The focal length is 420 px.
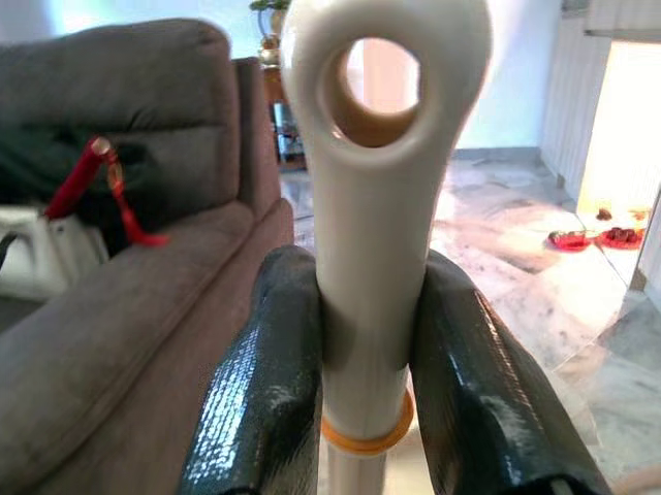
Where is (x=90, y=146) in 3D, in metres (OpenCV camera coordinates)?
(-0.395, -0.163, 0.683)

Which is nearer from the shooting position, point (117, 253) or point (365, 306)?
point (365, 306)

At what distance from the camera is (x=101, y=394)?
21.21 inches

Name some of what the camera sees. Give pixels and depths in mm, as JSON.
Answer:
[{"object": "broom handle", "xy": [378, 205], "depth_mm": 63}]

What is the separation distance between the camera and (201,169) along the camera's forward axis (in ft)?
2.957

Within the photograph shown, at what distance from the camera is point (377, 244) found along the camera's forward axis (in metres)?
0.068

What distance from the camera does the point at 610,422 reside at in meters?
0.983

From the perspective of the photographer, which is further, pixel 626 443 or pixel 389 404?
pixel 626 443

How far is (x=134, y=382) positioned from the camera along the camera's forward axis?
606 mm

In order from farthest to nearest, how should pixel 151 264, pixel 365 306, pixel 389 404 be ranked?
1. pixel 151 264
2. pixel 389 404
3. pixel 365 306

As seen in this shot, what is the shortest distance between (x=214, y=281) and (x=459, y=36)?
2.675ft

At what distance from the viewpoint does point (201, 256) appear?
0.819m

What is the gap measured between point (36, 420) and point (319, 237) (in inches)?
22.13

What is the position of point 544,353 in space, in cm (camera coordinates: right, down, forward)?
(60.7, 30.6, 120.1)

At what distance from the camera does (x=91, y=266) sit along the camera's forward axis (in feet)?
2.825

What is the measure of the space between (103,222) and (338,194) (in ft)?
2.994

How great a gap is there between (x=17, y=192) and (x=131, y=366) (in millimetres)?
491

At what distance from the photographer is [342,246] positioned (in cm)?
7.0
